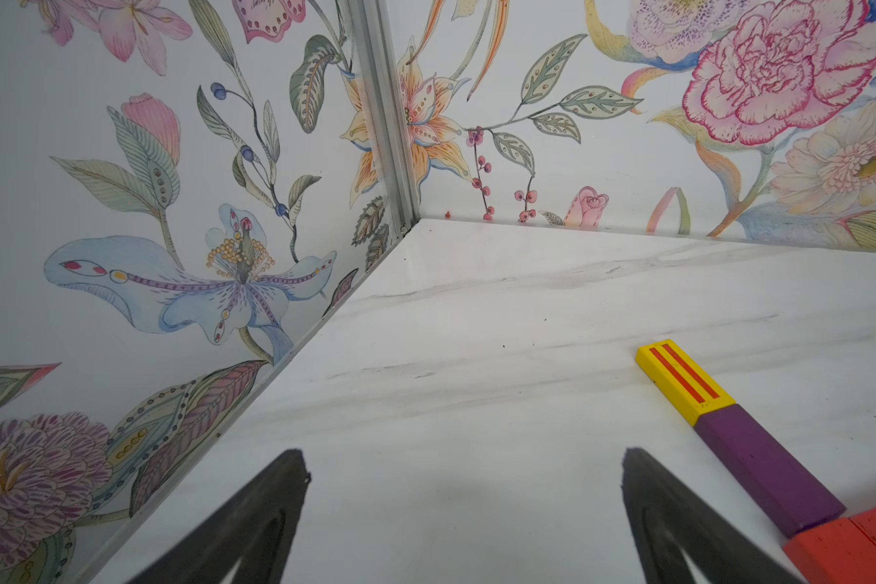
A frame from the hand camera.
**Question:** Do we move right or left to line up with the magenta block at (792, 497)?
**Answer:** right

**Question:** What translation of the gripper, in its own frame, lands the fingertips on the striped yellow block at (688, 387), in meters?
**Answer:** 0.148 to the right / 0.067 down / 0.102 forward

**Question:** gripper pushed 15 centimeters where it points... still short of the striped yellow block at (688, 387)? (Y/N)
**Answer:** N

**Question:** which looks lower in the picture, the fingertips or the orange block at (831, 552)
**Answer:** the orange block at (831, 552)

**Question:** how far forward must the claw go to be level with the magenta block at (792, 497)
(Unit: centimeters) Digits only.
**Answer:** 3.8

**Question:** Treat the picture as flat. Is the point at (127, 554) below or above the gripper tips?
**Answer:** below

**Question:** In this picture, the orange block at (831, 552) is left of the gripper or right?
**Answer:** right

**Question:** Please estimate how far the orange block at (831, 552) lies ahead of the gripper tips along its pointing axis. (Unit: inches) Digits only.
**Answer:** 0.6

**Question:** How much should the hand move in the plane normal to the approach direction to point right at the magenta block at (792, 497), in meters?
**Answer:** 0.163 to the right / 0.074 down

